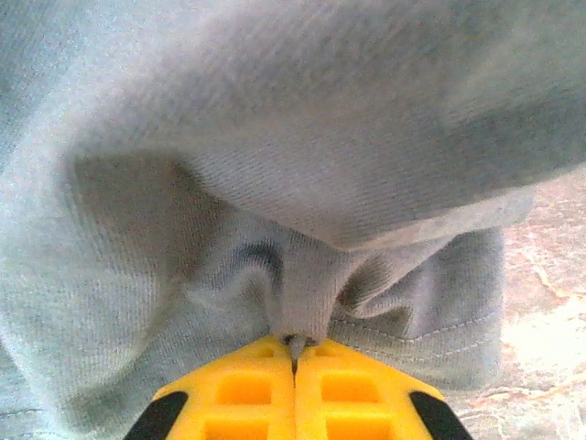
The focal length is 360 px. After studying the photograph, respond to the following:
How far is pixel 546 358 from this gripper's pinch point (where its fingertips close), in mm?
68

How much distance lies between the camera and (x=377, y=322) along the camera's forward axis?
0.087m

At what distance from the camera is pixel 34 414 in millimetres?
99

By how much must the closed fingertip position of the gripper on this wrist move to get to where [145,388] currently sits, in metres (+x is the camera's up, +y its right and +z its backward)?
(-0.010, -0.040, 0.000)

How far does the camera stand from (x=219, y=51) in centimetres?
5.1

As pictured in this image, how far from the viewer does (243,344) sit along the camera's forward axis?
9.0 cm

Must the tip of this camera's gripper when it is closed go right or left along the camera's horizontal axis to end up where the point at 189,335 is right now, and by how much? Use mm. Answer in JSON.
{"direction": "left", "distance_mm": 27}

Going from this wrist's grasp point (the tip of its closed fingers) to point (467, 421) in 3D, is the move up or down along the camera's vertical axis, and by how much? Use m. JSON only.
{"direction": "down", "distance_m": 0.022}

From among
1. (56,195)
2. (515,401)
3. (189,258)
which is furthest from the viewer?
(515,401)

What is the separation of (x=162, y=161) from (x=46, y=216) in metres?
0.022

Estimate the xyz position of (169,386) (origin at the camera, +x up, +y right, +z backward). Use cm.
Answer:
(-3.2, -2.4, -6.6)

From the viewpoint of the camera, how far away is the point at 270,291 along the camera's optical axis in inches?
3.19

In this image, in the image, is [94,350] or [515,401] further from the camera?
[515,401]

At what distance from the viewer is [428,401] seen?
6.1cm

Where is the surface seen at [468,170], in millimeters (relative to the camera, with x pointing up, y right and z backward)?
(7, 27, -56)

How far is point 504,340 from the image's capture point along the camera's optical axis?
0.313 ft

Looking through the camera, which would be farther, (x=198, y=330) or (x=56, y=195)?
(x=198, y=330)

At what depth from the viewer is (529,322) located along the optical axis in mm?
94

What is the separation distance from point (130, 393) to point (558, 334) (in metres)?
0.115

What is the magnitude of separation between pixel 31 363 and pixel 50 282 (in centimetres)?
2.3

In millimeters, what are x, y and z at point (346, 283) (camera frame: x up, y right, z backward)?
(-14, 11, -77)

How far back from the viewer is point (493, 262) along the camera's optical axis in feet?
0.286

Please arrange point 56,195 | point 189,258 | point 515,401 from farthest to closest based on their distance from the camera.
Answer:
point 515,401 > point 189,258 > point 56,195

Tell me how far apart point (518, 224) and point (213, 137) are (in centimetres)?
7.8

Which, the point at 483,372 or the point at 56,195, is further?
the point at 483,372

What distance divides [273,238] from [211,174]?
0.023 metres
